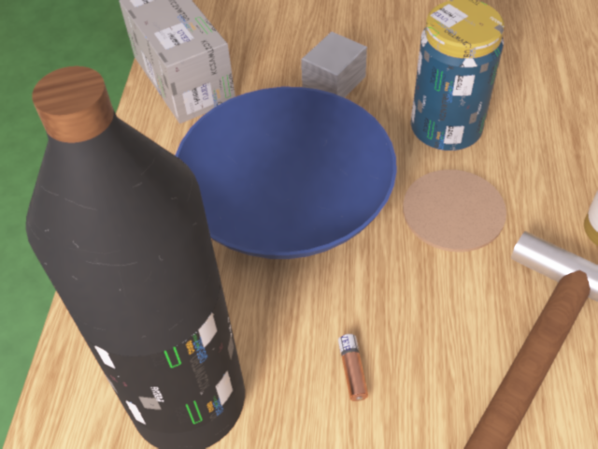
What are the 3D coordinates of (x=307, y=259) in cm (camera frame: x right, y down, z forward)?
(0.8, 3.0, 61.8)

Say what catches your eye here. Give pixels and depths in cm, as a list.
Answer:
- battery [352, 368]: 54.0 cm
- jar [456, 73]: 60.6 cm
- block [334, 65]: 70.6 cm
- bowl [289, 170]: 67.5 cm

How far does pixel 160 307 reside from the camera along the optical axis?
365 mm

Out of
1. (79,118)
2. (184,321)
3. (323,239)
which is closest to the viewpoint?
(79,118)

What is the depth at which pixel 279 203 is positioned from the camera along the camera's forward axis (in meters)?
0.652

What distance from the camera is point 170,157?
0.355 meters

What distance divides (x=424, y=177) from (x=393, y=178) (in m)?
0.070

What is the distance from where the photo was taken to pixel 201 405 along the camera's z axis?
18.40 inches

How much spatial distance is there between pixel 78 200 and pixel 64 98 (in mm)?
47

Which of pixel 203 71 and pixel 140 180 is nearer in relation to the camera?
pixel 140 180

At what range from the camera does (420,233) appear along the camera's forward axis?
626 millimetres

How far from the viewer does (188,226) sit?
0.348m

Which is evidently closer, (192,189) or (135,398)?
(192,189)

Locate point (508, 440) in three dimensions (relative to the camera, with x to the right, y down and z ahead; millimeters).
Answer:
(146, 150, 498)

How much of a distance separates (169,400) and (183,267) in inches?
5.00

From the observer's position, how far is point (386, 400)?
0.538m

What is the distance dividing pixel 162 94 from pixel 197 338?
0.396m

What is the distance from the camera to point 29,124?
2.077m
